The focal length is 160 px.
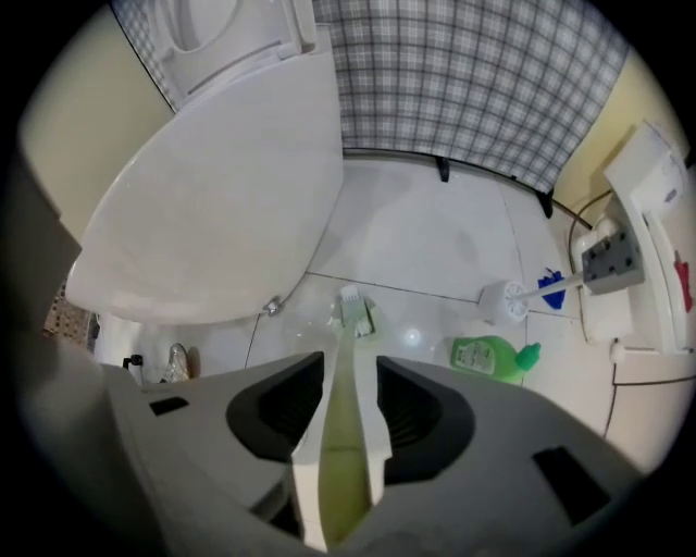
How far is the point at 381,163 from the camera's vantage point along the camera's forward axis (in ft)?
1.968

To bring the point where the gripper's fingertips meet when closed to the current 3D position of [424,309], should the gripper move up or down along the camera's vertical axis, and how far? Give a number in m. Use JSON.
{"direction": "down", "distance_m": 0.032}

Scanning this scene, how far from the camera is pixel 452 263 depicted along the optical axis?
1.415 ft

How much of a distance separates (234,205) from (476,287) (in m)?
0.571

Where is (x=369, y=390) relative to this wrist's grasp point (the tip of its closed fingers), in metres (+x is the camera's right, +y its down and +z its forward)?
(0.056, 0.218, 0.239)

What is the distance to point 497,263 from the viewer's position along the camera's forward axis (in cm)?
41.4

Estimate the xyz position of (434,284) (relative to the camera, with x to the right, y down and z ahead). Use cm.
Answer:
(23.3, 2.2, 41.8)

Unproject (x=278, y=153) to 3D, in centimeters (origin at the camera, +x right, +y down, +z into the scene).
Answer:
(-10.5, -18.5, 20.3)

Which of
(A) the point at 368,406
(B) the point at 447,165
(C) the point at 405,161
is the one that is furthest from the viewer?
(C) the point at 405,161

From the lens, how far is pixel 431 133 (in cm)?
43.8

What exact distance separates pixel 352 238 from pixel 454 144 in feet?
1.739

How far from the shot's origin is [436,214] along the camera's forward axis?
1.612ft

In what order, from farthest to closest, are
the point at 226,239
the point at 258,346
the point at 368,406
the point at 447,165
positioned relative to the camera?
the point at 447,165 > the point at 258,346 > the point at 368,406 > the point at 226,239

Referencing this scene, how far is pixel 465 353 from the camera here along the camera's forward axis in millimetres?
297

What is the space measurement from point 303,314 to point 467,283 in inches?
18.10

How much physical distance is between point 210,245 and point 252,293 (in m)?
0.148

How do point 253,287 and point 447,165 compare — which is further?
point 447,165

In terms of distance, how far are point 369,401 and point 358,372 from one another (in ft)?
0.255

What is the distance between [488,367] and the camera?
216mm

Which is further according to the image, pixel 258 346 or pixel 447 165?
pixel 447 165

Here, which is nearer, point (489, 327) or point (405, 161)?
point (489, 327)

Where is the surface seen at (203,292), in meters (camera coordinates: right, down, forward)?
(-0.204, 0.022, 0.187)

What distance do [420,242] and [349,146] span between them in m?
0.488

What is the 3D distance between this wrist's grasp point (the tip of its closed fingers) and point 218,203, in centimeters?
20.3

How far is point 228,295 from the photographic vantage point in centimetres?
23.8

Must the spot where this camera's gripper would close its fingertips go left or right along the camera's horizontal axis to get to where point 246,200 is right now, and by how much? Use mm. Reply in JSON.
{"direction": "left", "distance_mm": 130}

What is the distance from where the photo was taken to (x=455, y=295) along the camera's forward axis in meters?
0.401
